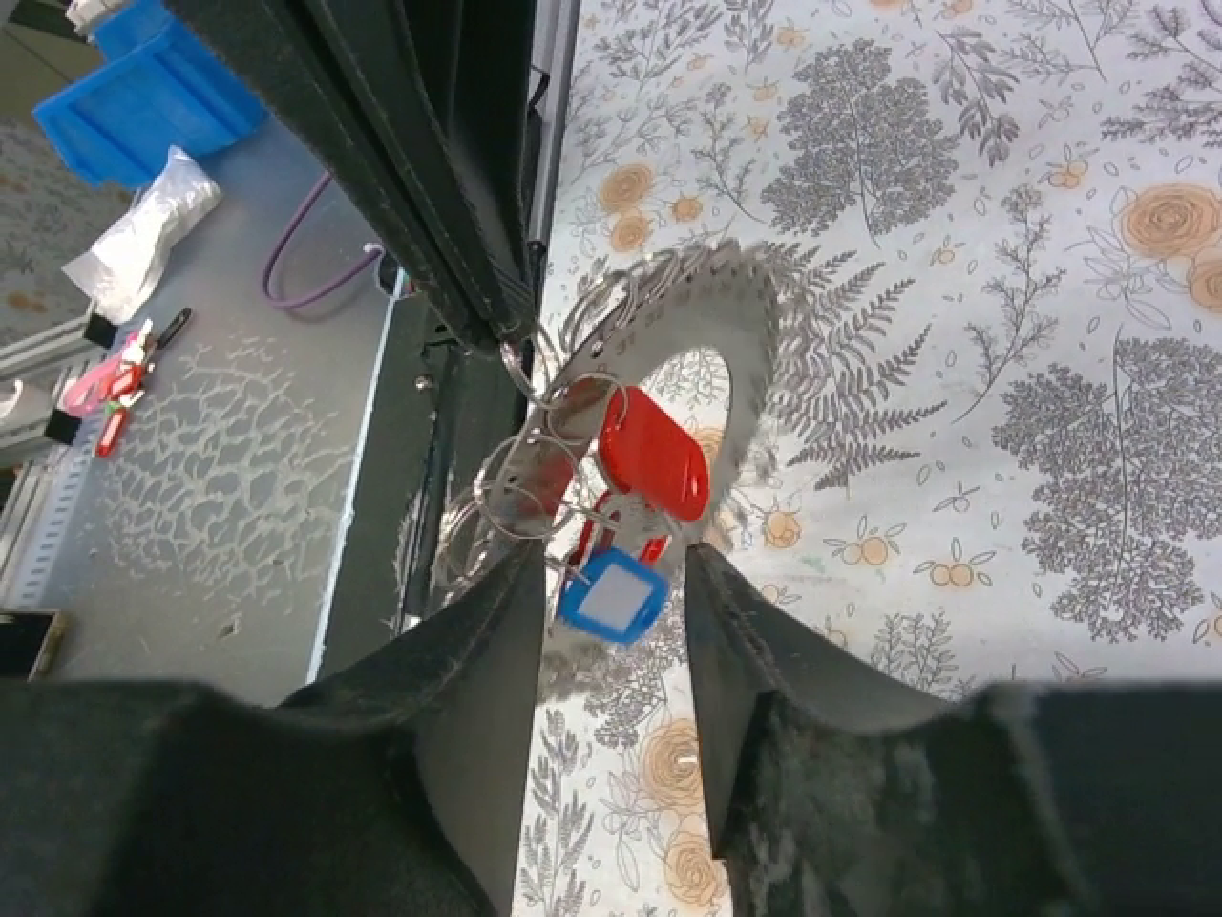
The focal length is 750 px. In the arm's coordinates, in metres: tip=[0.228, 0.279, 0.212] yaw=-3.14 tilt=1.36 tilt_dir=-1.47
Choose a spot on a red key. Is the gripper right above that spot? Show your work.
Red key: pixel (652, 459)
Where the gripper would land: (829, 705)
Error right in the picture ≈ 0.004 m
Error up in the picture ≈ 0.027 m
Picture right, in the arm's axes = (cos(yaw), sin(yaw)) = (cos(-3.14), sin(-3.14)) = (-1.000, -0.002)
Picture up, in the arm's axes = (-sin(yaw), cos(yaw)) = (0.002, -1.000)
Move = error right * picture right + error up * picture up = 0.004 * (-1.000, -0.002) + 0.027 * (0.002, -1.000) = (-0.004, -0.027) m
New position = tip + move = (0.228, 0.279) + (-0.004, -0.027) = (0.224, 0.252) m
Distance to move = sqrt((-0.004)^2 + (-0.027)^2) = 0.027 m
Lined up (within 0.02 m)? 0.027 >= 0.02, so no
